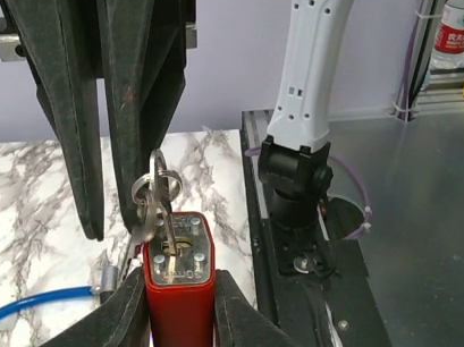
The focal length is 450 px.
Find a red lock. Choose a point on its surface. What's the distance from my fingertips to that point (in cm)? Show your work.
Where the fingertips would meet: pixel (183, 281), depth ≈ 14.9 cm
Red lock: pixel (180, 279), depth ≈ 11.3 cm
Forward = object depth − fingertip depth = 11.3 − 14.9 = -3.6 cm
Right of the fingertips ≈ 0.1 cm
Down from the fingertips ≈ -0.5 cm
Straight-line distance = √(forward² + right² + down²) = √((-3.6)² + 0.1² + (-0.5)²) = 3.6 cm
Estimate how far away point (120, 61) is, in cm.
12.4
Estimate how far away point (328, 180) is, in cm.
56.1
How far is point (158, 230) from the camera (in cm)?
12.1
